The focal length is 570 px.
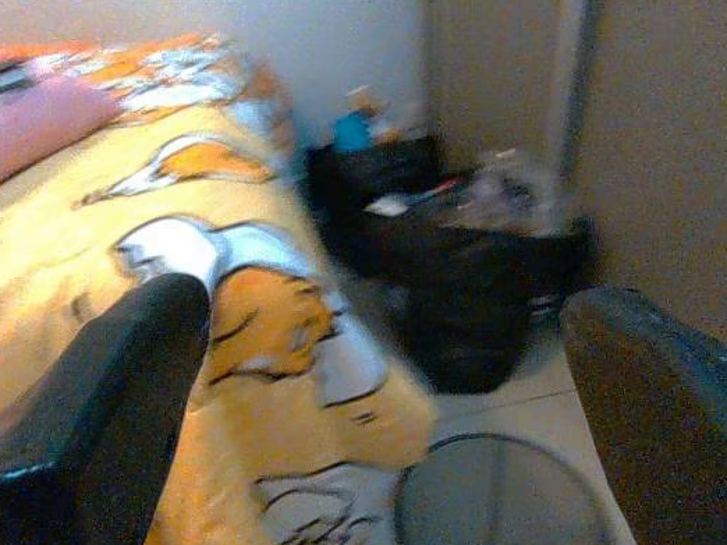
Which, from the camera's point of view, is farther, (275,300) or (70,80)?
(70,80)

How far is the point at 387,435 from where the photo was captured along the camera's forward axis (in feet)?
2.185

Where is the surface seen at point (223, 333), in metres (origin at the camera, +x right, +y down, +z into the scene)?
(-0.135, 0.059, 0.541)

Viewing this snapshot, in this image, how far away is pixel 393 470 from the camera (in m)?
0.704

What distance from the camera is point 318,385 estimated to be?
0.611 m

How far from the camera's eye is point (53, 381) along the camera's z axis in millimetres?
66

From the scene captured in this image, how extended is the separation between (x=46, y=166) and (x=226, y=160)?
224 millimetres

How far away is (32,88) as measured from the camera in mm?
680

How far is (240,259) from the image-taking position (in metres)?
0.557

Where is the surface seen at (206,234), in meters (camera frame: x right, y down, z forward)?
(-0.157, -0.038, 0.560)

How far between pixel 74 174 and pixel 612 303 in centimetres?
70.0

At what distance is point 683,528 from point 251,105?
3.507 ft

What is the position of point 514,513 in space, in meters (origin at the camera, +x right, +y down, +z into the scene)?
(0.217, 0.348, 0.840)

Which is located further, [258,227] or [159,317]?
[258,227]

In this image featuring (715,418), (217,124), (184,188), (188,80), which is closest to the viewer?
(715,418)

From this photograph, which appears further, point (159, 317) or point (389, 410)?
point (389, 410)

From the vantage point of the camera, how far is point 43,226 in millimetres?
565

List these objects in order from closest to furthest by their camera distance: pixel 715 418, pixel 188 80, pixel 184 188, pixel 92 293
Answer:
pixel 715 418, pixel 92 293, pixel 184 188, pixel 188 80

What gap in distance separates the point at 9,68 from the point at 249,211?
1.155 feet

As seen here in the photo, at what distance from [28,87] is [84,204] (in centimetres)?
20.9

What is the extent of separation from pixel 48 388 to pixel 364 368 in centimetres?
56.9

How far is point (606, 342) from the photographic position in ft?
0.285

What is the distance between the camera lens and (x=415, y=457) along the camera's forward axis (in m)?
0.694
